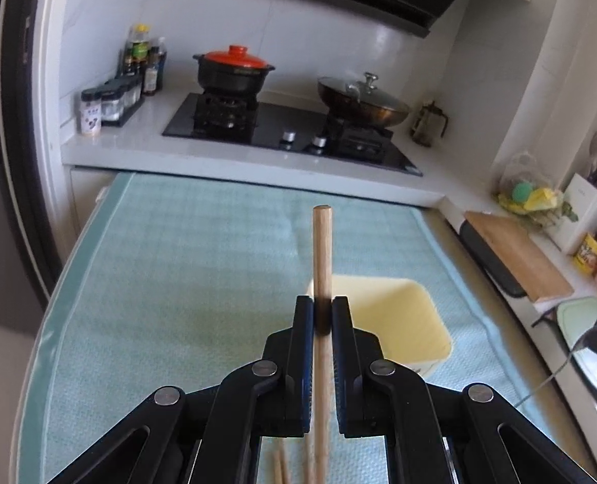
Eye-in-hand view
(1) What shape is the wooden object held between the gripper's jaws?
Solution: a long, thin rod
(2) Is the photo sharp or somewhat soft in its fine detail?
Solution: somewhat soft
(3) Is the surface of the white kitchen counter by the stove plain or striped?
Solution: plain
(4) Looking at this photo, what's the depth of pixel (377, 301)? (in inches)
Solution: About 16.1 inches
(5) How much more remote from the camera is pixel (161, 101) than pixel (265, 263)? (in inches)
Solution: About 14.1 inches
